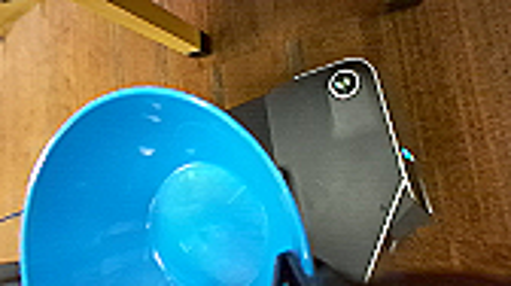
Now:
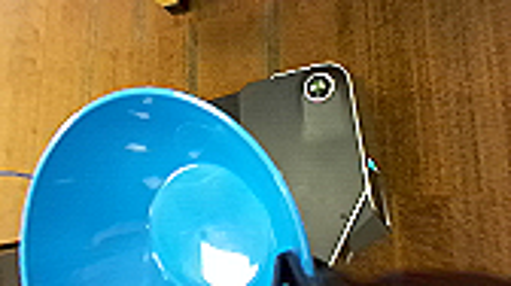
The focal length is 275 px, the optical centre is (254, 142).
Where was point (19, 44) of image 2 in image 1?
[53, 92]
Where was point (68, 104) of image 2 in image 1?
hidden
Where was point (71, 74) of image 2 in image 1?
hidden
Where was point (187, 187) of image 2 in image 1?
moved
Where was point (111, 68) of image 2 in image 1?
hidden
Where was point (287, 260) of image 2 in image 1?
on the gripper
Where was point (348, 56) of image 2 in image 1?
hidden
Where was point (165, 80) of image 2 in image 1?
hidden
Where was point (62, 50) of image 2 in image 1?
[93, 96]
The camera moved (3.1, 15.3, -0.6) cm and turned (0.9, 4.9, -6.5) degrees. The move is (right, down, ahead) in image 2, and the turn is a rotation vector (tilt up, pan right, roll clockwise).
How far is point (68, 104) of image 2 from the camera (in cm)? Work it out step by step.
Match in image 1: hidden, so can't triangulate
Depth ≈ 137.6 cm
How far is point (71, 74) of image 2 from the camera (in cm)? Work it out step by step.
Match in image 1: hidden, so can't triangulate
Depth ≈ 139.2 cm
